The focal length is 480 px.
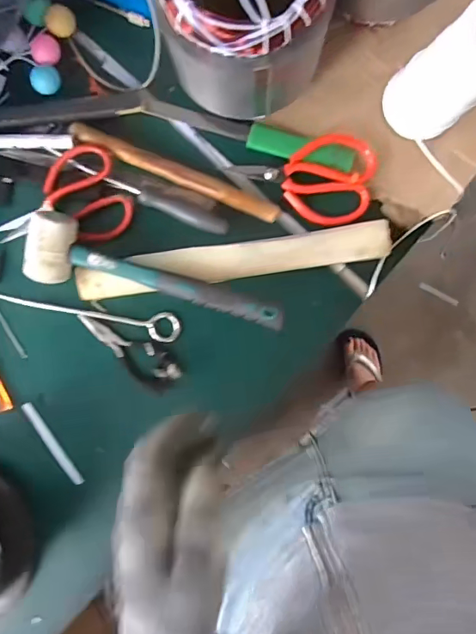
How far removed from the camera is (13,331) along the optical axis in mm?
568

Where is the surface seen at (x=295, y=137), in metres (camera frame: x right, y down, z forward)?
(0.064, -0.203, 0.534)

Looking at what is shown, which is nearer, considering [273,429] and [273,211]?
[273,211]

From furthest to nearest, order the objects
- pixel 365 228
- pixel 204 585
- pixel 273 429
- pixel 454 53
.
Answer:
pixel 273 429 → pixel 365 228 → pixel 454 53 → pixel 204 585

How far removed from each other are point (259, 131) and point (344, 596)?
1.453 feet

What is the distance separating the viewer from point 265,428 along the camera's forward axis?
4.259ft

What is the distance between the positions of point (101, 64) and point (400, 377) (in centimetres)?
106.8

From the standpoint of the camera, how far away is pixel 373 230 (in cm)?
49.9

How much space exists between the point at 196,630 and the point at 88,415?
0.497m

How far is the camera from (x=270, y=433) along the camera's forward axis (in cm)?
128.0

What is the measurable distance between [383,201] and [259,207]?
13.9cm

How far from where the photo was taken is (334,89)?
1.770 feet

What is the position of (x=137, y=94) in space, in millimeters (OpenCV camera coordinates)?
(-111, -247, 519)

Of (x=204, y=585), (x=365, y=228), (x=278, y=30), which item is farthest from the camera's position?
(x=365, y=228)

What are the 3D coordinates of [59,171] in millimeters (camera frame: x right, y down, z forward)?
(-198, -162, 520)

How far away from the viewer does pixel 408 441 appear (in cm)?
56.2

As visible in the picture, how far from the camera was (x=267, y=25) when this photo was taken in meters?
0.367

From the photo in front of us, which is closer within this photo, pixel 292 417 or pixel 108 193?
pixel 108 193

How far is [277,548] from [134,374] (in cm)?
23.4

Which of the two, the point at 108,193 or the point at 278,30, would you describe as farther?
the point at 108,193

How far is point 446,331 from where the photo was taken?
4.147ft

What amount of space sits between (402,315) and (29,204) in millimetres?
1011

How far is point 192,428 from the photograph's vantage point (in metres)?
0.302
